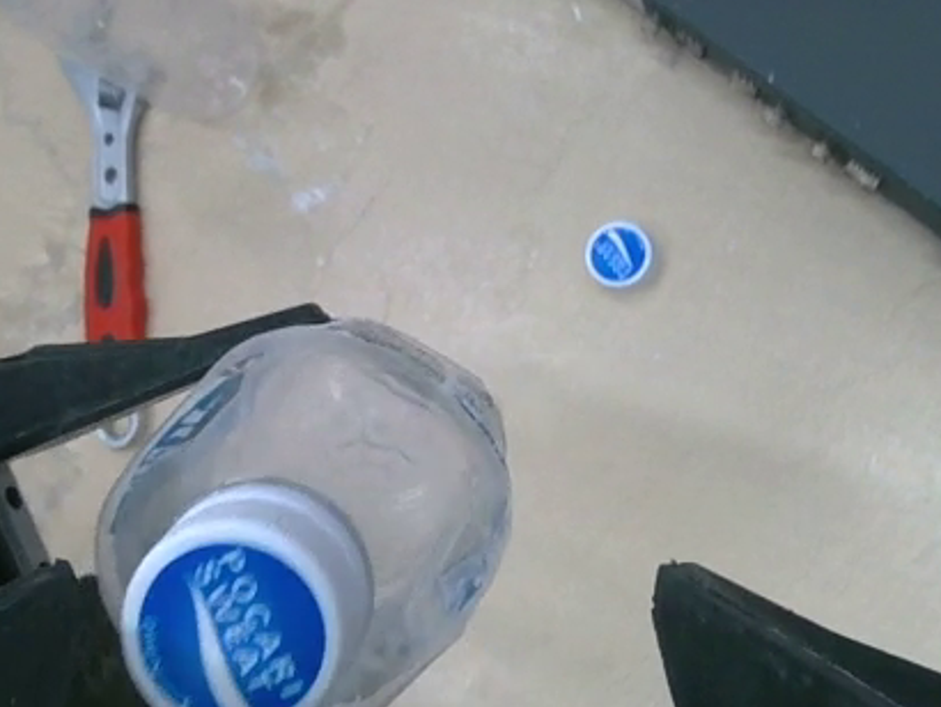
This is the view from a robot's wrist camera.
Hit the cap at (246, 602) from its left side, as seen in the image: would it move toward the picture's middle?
Yes

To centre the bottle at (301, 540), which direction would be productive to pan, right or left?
Left

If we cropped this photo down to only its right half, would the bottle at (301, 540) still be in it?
No

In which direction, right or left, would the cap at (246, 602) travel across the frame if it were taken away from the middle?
Left

